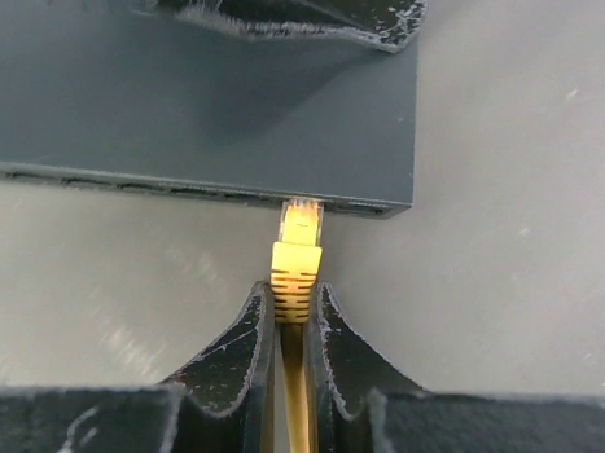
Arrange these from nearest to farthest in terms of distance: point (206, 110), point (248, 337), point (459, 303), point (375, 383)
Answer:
point (375, 383) → point (248, 337) → point (206, 110) → point (459, 303)

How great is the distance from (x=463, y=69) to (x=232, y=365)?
0.441 feet

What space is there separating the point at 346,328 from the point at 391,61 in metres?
0.083

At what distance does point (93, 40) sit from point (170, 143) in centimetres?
3.4

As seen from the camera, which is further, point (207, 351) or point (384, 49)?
point (384, 49)

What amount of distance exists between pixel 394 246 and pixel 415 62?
0.056 metres

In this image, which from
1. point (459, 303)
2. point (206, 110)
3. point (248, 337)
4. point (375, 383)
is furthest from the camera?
point (459, 303)

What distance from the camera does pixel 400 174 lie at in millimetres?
144

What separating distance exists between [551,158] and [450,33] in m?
0.055

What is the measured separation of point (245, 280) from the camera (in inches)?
6.05

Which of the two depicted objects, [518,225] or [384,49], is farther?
[518,225]

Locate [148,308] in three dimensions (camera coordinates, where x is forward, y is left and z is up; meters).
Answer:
(0.150, 0.045, -0.024)

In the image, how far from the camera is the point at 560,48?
0.585ft

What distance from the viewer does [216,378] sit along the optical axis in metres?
0.080

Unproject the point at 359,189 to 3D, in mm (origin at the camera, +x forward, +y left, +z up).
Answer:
(142, -16, 10)

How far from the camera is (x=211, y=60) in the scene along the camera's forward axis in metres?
0.141

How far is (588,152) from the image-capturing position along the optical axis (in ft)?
0.569

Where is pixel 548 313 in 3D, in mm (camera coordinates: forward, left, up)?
(163, -80, -28)

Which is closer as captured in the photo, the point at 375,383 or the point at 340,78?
the point at 375,383

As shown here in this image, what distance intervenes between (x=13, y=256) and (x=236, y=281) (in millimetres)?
65

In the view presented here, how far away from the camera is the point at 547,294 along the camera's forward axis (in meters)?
0.164

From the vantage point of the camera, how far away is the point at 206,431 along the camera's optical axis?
3.4cm

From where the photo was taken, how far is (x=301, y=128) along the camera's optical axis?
142mm
